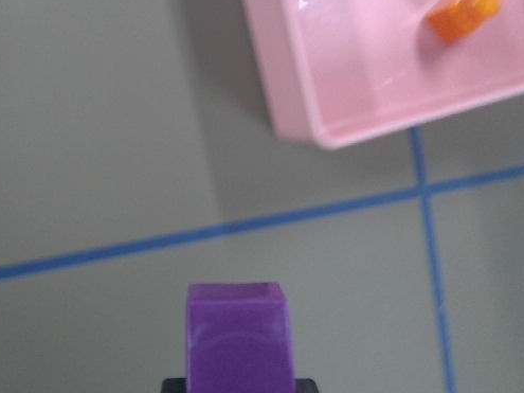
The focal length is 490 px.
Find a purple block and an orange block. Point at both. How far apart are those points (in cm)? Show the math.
Purple block: pixel (238, 344), depth ≈ 14.1 cm
Orange block: pixel (471, 3), depth ≈ 41.7 cm
Gap in the image plane ≈ 27.9 cm
Depth gap = 41.7 - 14.1 = 27.6 cm
Distance = sqrt(gap in the image plane^2 + depth gap^2) = sqrt(27.9^2 + 27.6^2) = 39.2 cm
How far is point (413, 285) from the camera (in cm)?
43.6
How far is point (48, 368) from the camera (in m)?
0.38
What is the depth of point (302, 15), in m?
0.43
